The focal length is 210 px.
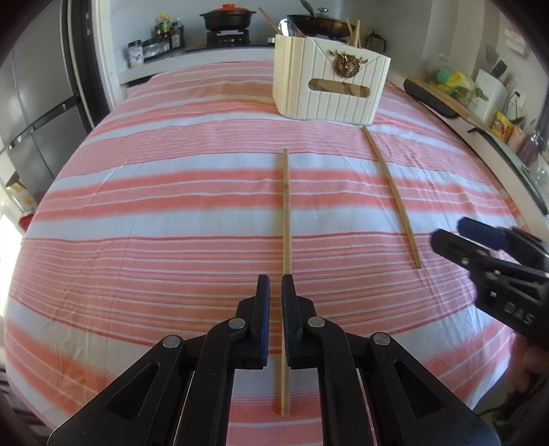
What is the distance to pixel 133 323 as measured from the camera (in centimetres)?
10.9

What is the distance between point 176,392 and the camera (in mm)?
46

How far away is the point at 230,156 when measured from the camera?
21.5 centimetres

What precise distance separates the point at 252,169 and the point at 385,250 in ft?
0.470

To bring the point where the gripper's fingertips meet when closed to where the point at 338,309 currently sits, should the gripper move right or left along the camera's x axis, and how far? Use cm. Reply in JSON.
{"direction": "right", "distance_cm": 4.3}

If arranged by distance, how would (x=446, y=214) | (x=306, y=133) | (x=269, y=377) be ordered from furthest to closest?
(x=306, y=133)
(x=446, y=214)
(x=269, y=377)

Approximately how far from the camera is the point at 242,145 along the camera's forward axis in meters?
0.228

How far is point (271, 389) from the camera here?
0.094 metres

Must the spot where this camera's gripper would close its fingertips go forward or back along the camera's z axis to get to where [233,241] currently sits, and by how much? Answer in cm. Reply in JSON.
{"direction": "forward", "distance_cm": 2.3}

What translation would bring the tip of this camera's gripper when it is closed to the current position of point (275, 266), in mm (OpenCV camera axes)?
(2, -8, 13)

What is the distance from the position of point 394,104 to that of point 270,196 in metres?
0.464

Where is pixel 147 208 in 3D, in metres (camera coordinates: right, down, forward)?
(-0.113, -0.017, 0.168)

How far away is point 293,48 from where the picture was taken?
0.196m

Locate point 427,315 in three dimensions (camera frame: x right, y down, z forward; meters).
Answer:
(0.119, 0.068, 0.120)

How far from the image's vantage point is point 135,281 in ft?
0.417

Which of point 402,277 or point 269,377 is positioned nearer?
point 269,377

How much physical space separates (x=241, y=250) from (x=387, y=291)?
0.365 ft

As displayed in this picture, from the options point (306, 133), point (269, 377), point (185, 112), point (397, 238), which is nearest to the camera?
point (269, 377)

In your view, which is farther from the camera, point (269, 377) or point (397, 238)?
point (397, 238)

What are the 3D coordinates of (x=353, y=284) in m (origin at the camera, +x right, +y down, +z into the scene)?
(0.056, 0.040, 0.137)

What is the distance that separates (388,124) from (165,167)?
1.186 ft

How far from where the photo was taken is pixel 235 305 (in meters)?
0.125

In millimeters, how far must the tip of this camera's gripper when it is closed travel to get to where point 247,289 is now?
17

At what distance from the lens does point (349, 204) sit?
0.181 meters

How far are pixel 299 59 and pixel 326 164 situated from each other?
14.7 centimetres

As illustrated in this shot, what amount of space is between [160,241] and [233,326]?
0.108 metres
